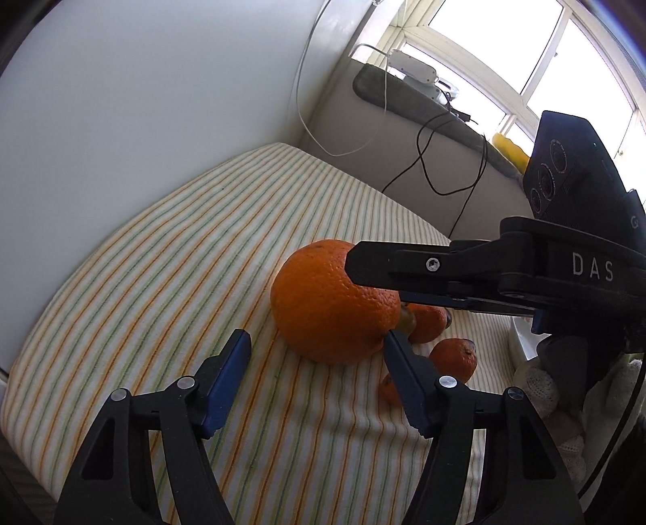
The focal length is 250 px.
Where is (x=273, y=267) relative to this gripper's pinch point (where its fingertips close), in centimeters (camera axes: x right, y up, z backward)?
(-3.1, 3.6, -4.1)

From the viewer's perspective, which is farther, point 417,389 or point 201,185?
point 201,185

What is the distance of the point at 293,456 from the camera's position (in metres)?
0.093

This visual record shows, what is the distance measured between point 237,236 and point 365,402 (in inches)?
5.61

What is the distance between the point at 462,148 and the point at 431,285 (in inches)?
19.62

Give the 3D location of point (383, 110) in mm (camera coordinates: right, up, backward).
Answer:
(133, 322, -419)

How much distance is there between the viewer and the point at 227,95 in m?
0.173

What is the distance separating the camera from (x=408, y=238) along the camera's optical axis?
293mm

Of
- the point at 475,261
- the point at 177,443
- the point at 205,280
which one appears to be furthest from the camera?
the point at 205,280

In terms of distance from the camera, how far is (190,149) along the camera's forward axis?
176 mm

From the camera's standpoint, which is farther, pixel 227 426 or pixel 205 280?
pixel 205 280

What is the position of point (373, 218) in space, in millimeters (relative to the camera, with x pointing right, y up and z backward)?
(66, 60, -288)

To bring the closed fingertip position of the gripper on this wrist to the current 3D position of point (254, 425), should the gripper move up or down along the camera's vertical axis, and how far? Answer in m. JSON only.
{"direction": "down", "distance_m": 0.039}

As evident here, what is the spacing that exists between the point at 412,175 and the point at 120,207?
1.706ft

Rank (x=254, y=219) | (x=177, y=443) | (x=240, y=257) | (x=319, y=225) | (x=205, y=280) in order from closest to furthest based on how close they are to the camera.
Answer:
(x=177, y=443) < (x=205, y=280) < (x=240, y=257) < (x=254, y=219) < (x=319, y=225)

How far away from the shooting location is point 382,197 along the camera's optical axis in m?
0.343

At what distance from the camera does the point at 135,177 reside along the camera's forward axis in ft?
0.427

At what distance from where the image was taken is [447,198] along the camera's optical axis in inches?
19.49

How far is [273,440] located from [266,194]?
20.6cm

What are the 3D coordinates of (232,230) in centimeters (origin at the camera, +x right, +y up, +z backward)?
(-6.5, 2.9, -17.9)

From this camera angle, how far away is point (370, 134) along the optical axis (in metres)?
0.458

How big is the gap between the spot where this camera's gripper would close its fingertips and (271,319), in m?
0.030

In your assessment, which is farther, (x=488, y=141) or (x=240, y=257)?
(x=488, y=141)

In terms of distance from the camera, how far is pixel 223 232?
6.83 inches

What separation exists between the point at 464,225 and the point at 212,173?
21.82 inches

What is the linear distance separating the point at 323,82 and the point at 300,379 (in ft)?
1.621

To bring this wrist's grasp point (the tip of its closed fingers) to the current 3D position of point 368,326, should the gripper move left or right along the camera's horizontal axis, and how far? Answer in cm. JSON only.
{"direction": "right", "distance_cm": 2.3}
